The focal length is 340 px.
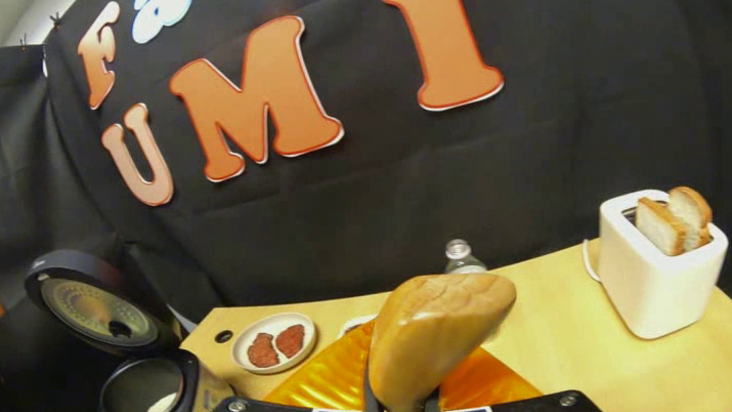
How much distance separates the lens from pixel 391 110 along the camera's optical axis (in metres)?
0.588

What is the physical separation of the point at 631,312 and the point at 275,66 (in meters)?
0.773

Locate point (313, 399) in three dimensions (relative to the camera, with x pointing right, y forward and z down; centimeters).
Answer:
(-1.8, 8.7, 7.0)

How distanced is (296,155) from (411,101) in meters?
0.263

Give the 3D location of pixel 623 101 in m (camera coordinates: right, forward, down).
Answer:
(0.512, 0.476, -0.224)

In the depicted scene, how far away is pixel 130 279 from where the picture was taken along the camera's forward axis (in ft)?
3.207

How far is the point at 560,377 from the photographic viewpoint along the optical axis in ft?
1.081

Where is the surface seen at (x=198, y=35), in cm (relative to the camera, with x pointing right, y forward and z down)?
(-39.2, 57.6, -41.6)

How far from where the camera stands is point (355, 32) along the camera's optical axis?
53.2cm

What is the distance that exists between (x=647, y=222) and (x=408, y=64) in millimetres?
495

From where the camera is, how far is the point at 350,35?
0.536 metres

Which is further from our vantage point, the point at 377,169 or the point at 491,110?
the point at 377,169

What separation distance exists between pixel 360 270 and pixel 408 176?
0.934 ft

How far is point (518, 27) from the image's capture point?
0.471 metres

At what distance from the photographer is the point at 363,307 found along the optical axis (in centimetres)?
69.7

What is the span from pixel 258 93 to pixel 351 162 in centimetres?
25.4

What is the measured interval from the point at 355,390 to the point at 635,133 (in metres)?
0.724

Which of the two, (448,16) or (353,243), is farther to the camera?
(353,243)

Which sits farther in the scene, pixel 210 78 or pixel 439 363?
pixel 210 78

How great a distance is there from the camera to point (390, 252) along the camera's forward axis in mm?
726

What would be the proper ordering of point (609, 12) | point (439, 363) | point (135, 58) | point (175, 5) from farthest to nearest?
point (135, 58)
point (175, 5)
point (609, 12)
point (439, 363)

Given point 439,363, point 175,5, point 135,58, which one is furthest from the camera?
point 135,58

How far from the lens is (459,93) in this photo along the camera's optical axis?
55.0 cm
